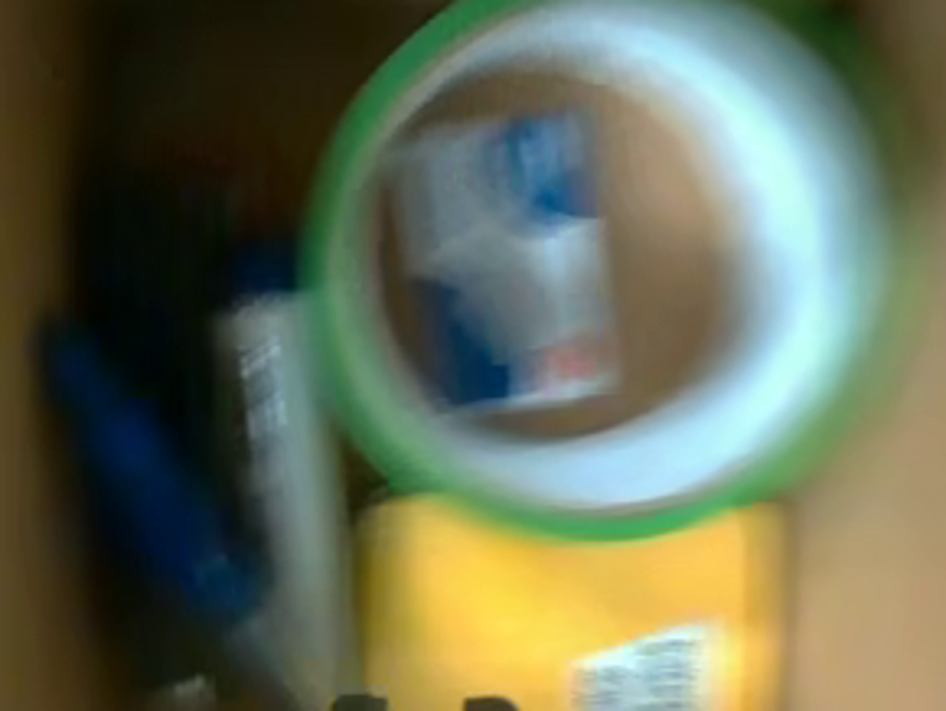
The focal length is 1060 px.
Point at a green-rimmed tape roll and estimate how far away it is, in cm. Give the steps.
Pixel: (696, 34)
Endpoints: (305, 249), (892, 249)
Apparent size = 892 − 305 = 587 px
True size ≈ 9.0 cm
Depth = focal length × true size / apparent size = 1060 × 9.0 / 587 = 16.3 cm
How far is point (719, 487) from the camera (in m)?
0.166
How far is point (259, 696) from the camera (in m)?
0.185
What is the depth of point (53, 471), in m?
0.157
